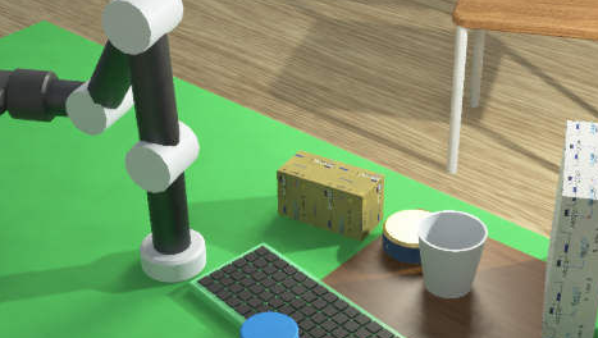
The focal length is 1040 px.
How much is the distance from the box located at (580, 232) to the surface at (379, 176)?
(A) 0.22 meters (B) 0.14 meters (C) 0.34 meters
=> (C)
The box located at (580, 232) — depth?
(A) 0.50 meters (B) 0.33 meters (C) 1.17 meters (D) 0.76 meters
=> (C)
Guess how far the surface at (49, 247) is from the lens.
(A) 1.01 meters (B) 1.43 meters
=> (B)
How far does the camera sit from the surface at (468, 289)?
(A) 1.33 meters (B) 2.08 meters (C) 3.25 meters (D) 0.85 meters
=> (A)
